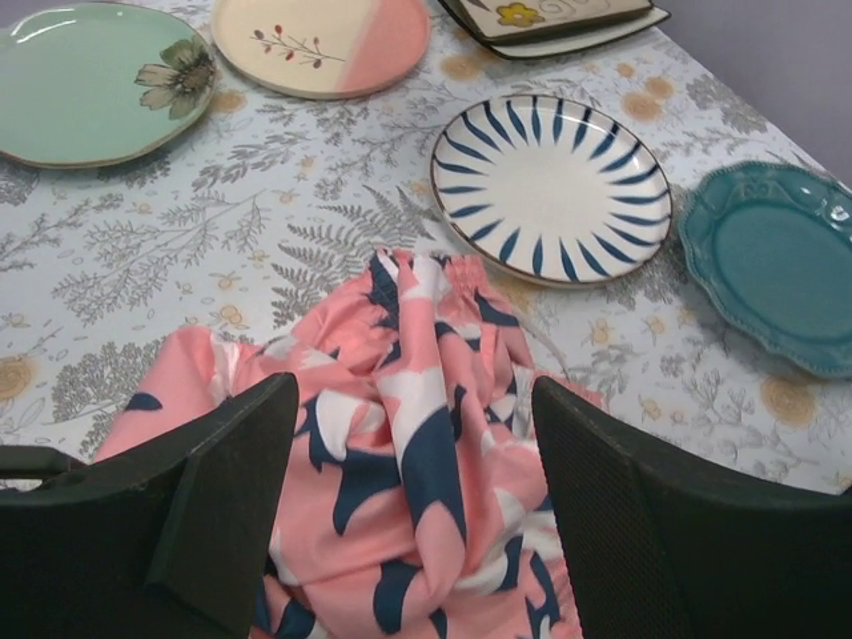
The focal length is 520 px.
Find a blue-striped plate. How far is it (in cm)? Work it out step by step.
Position in the image: (546, 185)
Edge pixels: (434, 152), (667, 229)
Span in the image = sqrt((667 - 434)**2 + (229 - 152)**2) = 245 px
True span ~ 19.9 cm
Distance = focal length * true span / span in the image = 520 * 19.9 / 245 = 42.2 cm
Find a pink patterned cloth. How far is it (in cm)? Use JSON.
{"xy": [416, 529], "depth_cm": 21.2}
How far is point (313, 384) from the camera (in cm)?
28.1
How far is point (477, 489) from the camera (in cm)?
24.0
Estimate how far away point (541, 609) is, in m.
0.252
